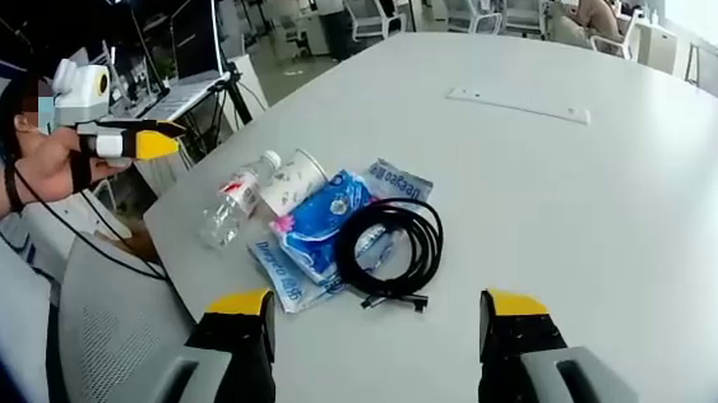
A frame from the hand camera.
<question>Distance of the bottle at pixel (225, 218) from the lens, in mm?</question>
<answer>Roughly 326 mm from the viewpoint.</answer>
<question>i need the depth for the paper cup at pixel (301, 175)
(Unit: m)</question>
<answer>The camera is 0.327 m from the paper cup at pixel (301, 175).</answer>
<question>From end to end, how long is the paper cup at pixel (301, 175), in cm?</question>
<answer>Somewhere around 8.0 cm.</answer>
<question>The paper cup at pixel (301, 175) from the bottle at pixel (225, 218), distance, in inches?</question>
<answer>About 5.0 in, straight-line.</answer>
